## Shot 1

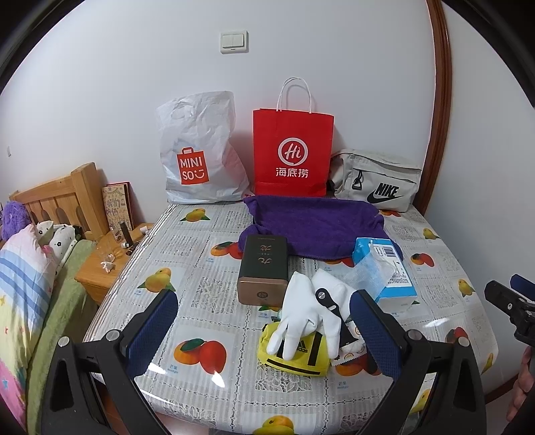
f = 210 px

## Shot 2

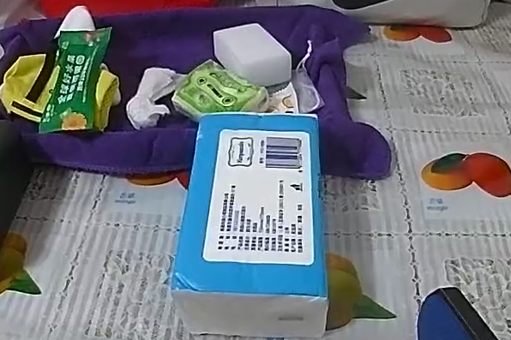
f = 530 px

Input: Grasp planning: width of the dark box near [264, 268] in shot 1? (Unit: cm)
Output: approx. 7.8cm
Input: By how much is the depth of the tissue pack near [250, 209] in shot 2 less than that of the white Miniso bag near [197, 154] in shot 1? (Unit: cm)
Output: 15.8cm
